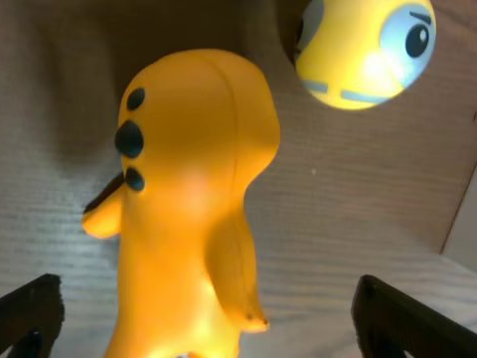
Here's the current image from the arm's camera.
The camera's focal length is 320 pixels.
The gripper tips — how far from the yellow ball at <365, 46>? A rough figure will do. 111 millimeters
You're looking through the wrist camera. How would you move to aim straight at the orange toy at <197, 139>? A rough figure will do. left 1 millimeter, up 36 millimeters
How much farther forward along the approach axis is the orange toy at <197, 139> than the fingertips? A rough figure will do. 34 millimeters
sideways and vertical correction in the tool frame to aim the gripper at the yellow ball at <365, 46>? right 64 millimeters, up 64 millimeters
